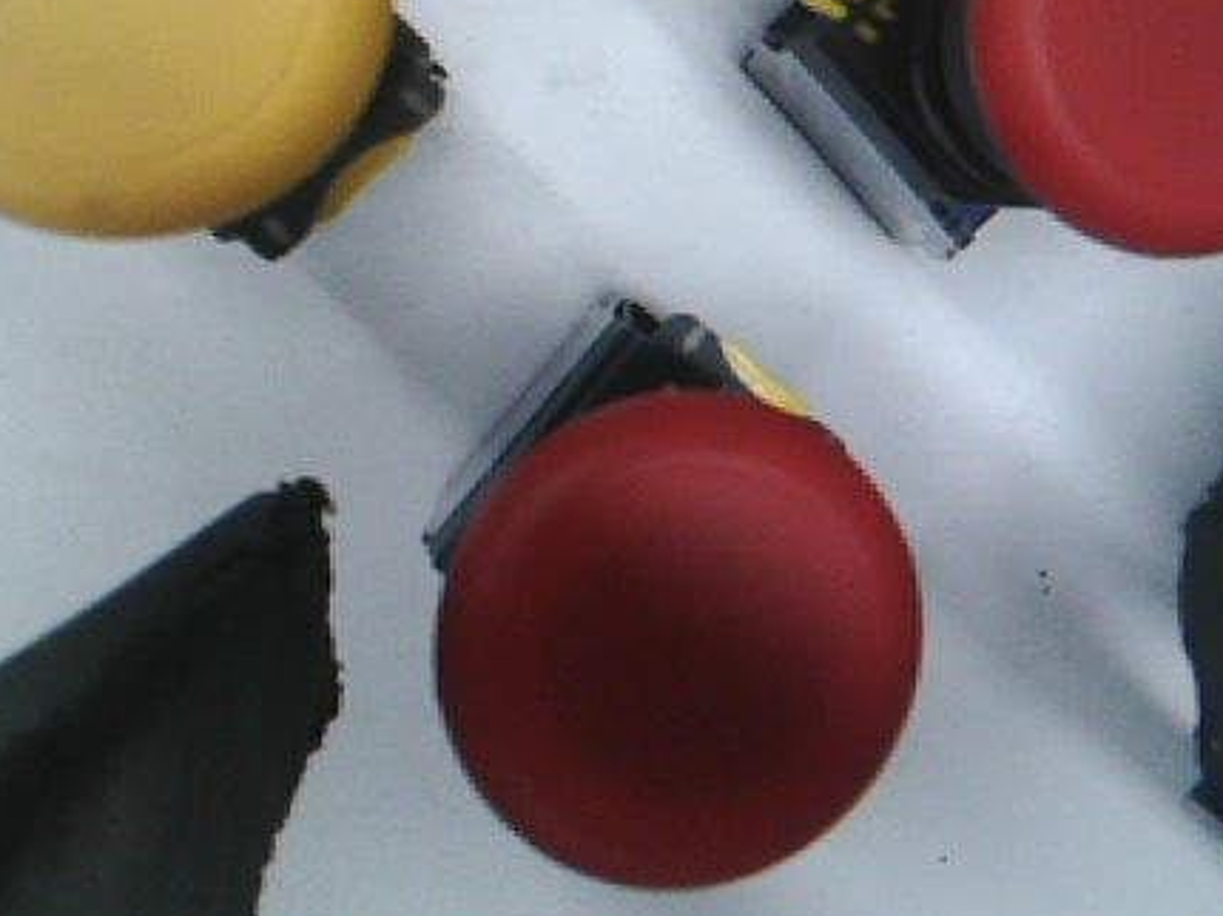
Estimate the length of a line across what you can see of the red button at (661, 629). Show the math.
Real size ≈ 3.8 cm
Edges: (502, 817), (830, 431)
Apparent size = √((830 − 502)² + (817 − 431)²) = 507 px
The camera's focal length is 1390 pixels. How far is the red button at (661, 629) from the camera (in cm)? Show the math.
Depth = focal length × real size / apparent size = 1390 × 3.8 / 507 = 10.4 cm
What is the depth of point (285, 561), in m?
0.105
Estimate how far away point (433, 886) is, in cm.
17.8
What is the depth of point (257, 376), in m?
0.172
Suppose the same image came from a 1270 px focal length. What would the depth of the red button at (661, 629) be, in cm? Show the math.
Depth = focal length × real size / apparent size = 1270 × 3.8 / 507 = 9.5 cm
